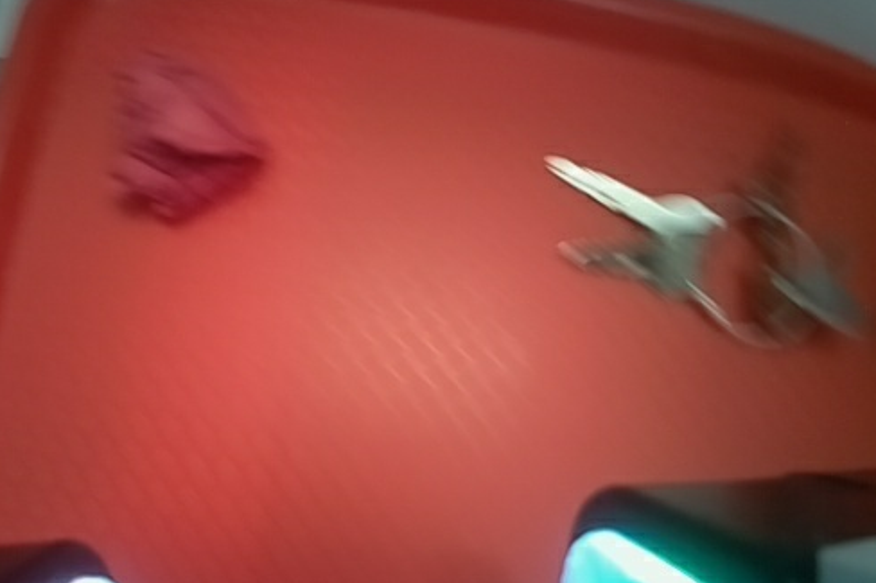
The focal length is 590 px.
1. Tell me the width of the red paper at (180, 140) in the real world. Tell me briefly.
A grasp on the red paper at (180, 140) requires a jaw opening of about 0.053 m.
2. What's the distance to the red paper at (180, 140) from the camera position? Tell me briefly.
From the lens, the red paper at (180, 140) is about 0.209 m away.
